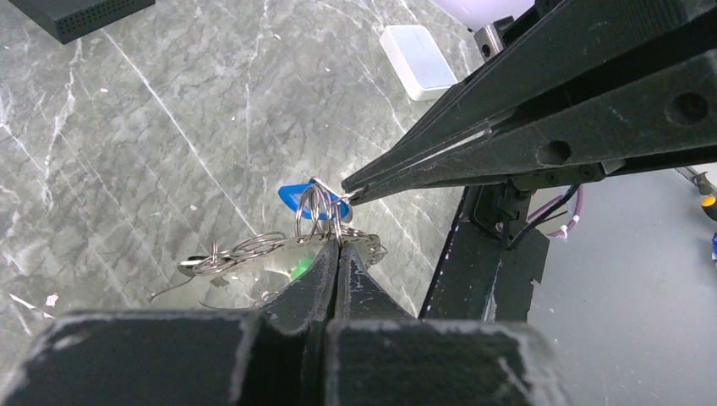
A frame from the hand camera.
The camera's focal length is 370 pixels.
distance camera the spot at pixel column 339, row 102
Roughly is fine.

41 centimetres.

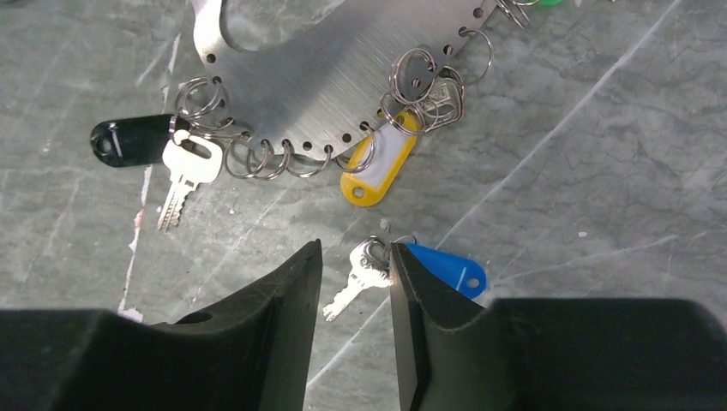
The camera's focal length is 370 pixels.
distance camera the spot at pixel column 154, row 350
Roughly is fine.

4 centimetres.

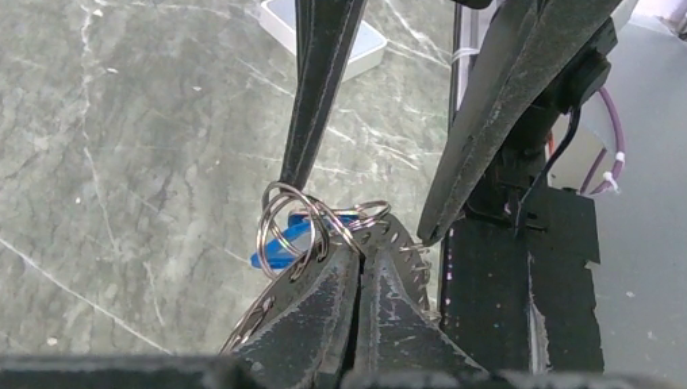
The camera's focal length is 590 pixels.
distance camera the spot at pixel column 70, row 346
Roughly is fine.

34 centimetres.

